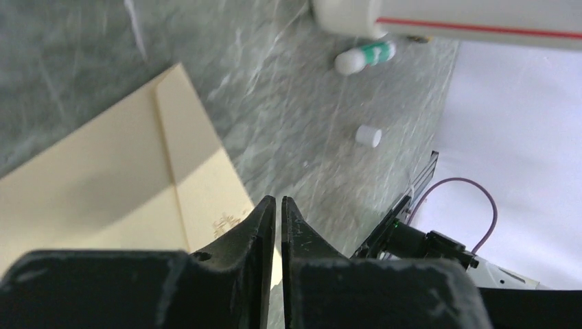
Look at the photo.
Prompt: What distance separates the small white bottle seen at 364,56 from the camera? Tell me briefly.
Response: Roughly 23.8 cm from the viewpoint.

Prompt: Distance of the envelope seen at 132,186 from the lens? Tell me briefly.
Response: 14.0 cm from the camera.

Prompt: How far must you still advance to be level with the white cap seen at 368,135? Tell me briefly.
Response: 14.2 cm forward.

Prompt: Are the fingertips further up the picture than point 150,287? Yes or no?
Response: Yes.

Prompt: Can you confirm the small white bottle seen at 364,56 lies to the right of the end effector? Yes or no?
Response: yes

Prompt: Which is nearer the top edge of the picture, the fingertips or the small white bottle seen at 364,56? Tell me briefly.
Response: The small white bottle seen at 364,56 is nearer the top of the picture than the fingertips.

